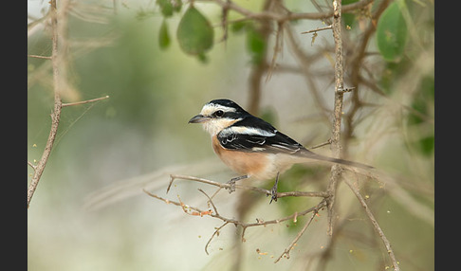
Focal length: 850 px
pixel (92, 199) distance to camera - 35.4 inches
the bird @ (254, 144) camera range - 31.6 inches
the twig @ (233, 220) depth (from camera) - 28.0 inches
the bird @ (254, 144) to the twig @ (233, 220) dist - 4.5 inches
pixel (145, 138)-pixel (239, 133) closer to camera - Pixel (239, 133)
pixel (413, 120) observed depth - 35.6 inches
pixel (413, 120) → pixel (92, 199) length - 13.7 inches
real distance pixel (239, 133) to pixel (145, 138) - 7.5 inches
